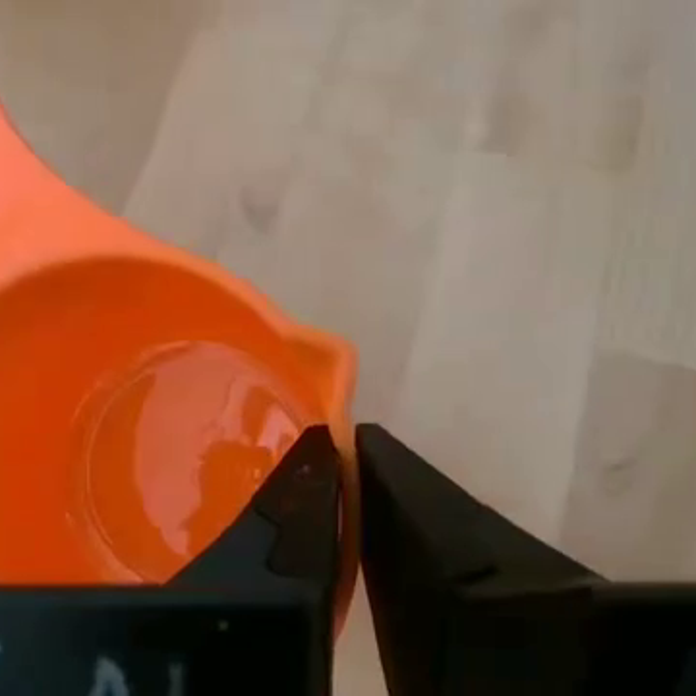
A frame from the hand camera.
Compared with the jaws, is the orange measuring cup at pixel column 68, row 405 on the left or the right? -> left
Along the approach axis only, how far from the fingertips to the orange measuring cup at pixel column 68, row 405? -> about 1.8 cm
